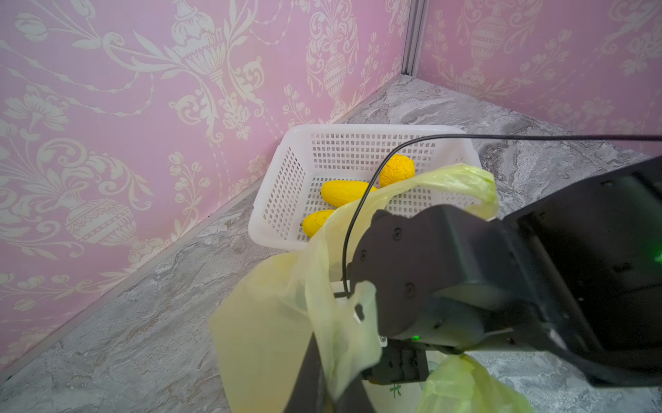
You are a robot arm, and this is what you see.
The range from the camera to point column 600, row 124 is fifty-four centimetres.
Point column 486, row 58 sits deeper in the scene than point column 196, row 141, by twenty centimetres.
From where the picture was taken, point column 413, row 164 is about forty-four centimetres away.
